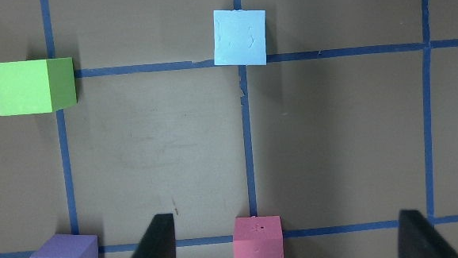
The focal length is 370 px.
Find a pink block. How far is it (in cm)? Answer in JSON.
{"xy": [257, 240], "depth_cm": 43.7}
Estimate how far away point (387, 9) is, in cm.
47.0
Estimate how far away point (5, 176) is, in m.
0.48
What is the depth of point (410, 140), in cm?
48.8
